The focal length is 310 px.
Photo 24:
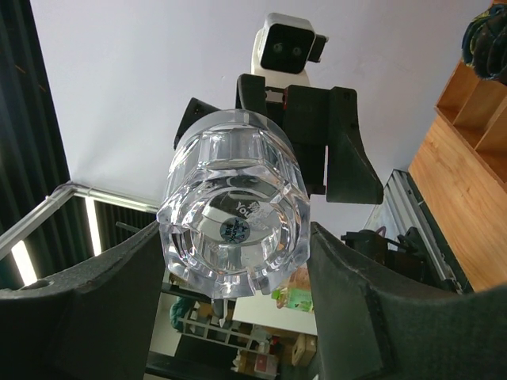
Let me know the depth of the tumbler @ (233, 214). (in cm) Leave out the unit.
12.9
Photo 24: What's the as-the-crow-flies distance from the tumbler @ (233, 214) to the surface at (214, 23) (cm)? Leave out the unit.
64.3
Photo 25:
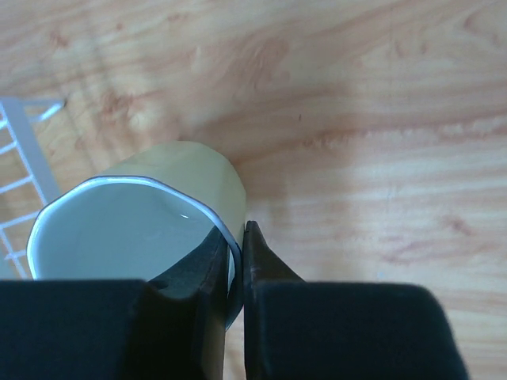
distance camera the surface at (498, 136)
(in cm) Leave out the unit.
16.7
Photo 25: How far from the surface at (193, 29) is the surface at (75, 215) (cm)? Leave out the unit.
14.1
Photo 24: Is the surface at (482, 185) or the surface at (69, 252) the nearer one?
surface at (482, 185)
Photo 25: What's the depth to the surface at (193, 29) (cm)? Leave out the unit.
20.1
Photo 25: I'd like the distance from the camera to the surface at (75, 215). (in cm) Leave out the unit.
12.8
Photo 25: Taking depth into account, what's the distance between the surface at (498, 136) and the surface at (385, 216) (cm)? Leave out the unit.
7.4
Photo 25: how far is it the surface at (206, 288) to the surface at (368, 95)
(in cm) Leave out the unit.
15.6
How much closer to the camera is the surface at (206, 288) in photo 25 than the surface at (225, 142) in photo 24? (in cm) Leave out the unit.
7.2
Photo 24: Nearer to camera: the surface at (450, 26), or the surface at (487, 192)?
surface at (487, 192)
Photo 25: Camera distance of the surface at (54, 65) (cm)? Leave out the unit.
24.3
